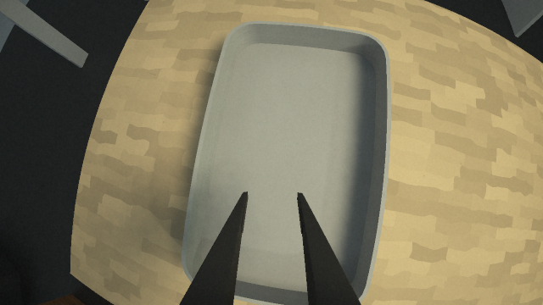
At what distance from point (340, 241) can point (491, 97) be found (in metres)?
0.283

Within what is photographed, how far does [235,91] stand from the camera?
0.254 m

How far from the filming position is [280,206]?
0.746 ft

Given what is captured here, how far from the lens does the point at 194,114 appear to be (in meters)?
0.257

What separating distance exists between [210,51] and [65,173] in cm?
145.2

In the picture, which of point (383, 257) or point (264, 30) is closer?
point (383, 257)

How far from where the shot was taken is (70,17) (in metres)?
1.387

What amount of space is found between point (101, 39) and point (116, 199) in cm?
163.0

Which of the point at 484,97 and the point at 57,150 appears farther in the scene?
the point at 57,150

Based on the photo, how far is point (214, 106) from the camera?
221 mm

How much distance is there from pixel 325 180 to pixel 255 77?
0.132 metres

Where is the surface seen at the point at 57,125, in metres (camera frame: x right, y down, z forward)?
(-1.445, -0.180, 1.157)

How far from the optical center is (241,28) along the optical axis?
0.229m

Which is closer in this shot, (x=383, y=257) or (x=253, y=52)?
(x=383, y=257)

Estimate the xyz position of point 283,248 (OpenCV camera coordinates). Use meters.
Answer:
(0.012, 0.093, 0.219)

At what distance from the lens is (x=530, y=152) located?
0.660 ft

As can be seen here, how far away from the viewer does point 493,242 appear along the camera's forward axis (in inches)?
7.54
